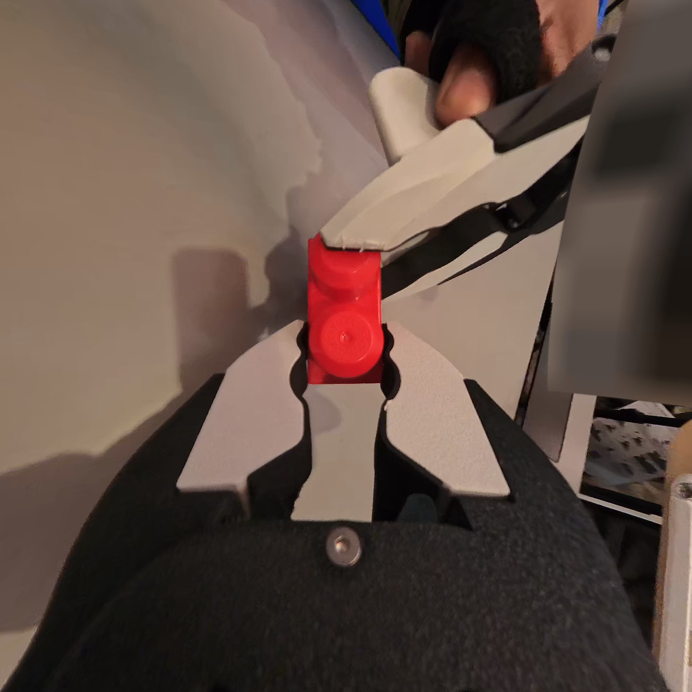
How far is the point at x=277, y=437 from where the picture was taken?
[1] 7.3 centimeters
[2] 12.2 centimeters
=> [1]
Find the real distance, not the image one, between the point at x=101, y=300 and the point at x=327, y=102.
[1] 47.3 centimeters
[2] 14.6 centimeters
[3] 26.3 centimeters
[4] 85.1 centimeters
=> [3]
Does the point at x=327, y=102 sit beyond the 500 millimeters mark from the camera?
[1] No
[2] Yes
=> [1]
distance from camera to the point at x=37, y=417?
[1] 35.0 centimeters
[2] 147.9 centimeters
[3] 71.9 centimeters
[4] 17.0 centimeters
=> [4]
